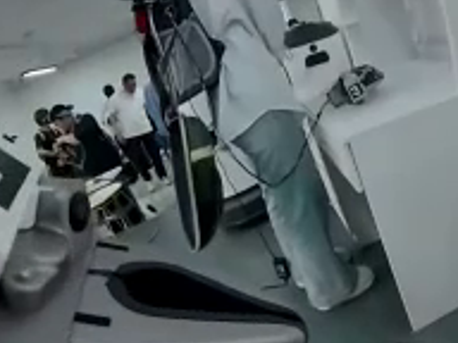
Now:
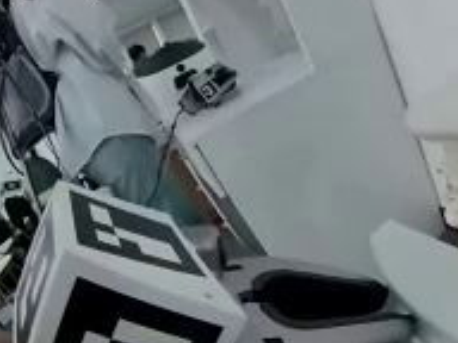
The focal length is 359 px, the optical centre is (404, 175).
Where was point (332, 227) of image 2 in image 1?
[445, 235]
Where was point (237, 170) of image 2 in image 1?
[379, 172]
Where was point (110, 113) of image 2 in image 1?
[269, 89]
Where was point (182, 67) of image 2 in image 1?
[314, 48]
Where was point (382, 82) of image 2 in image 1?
out of view
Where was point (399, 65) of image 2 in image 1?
out of view
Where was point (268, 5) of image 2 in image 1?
[413, 10]
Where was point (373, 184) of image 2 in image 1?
out of view
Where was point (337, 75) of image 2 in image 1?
out of view
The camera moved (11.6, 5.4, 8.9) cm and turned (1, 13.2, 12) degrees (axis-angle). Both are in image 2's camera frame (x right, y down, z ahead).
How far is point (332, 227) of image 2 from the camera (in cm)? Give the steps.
In image 1: (445, 235)
Lens distortion: small
Corrected for the turn = (445, 235) rotated by (-1, -13.2, -12) degrees = (375, 240)
Shift in x = 375 - 332 = 43 px
Pixels from centre = 375 - 404 = -29 px
Depth = (focal length * move right - pixels from centre * move ahead) / shift = (359 * 11.6 - (-29) * 8.9) / 43 = (4164.4 - (-258.1)) / 43 = 4422.5 / 43 = 102.8 cm
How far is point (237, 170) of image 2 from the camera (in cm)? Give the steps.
In image 1: (379, 172)
Lens distortion: too large to triangulate
Estimated depth: about 80.0 cm
